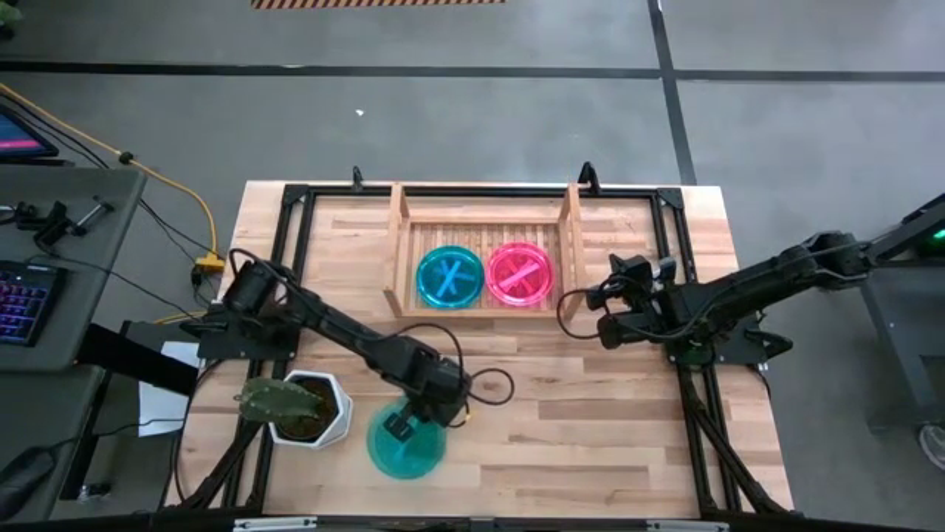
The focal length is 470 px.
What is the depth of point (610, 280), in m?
0.916
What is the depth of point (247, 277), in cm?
67.9
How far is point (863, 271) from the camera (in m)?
0.703
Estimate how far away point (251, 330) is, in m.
0.889
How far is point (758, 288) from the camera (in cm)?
71.5
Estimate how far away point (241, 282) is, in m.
0.676
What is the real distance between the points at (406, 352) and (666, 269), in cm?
50.8
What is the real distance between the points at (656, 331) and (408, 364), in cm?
41.7
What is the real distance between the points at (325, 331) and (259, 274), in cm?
12.7
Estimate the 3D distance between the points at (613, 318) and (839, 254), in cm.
34.6
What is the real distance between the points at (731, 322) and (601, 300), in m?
0.243
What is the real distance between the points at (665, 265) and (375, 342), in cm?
55.1
